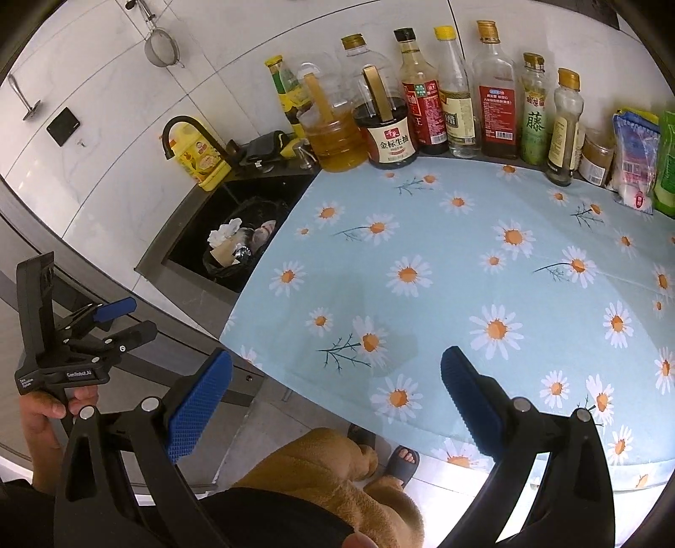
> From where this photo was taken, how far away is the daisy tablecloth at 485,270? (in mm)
281 mm.
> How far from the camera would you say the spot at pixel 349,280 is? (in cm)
35.3 cm.
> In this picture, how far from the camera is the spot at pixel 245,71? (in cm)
46.2 cm.
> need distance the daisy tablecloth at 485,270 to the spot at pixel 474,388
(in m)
0.250 m.
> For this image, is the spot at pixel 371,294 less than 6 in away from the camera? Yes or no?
No.
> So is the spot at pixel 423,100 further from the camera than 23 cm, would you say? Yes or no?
Yes.
